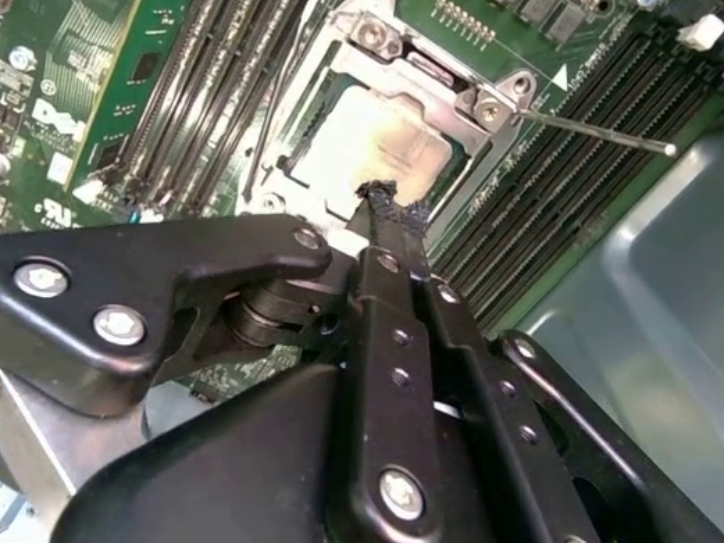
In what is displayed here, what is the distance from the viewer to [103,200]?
210 mm

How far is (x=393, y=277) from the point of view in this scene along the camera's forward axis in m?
0.121

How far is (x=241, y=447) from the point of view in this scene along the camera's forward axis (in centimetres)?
6.6

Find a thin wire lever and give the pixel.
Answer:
[591,129]

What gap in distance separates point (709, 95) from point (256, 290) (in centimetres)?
16.7

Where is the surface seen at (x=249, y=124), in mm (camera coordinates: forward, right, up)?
(191, -39, 51)

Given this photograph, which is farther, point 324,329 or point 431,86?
point 431,86

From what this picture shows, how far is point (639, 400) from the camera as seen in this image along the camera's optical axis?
0.164 metres

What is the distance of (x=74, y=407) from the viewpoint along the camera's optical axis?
6.8 centimetres

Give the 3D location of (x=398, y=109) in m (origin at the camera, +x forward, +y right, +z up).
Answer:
(0.182, 0.012, 0.054)

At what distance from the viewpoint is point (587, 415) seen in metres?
0.107

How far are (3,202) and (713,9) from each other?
0.829ft

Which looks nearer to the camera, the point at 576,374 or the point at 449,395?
the point at 449,395

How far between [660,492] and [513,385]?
1.16 inches

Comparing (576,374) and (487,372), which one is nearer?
(487,372)

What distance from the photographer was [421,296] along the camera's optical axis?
0.415ft

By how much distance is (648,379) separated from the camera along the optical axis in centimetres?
16.5

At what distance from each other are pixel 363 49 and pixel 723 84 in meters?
0.112
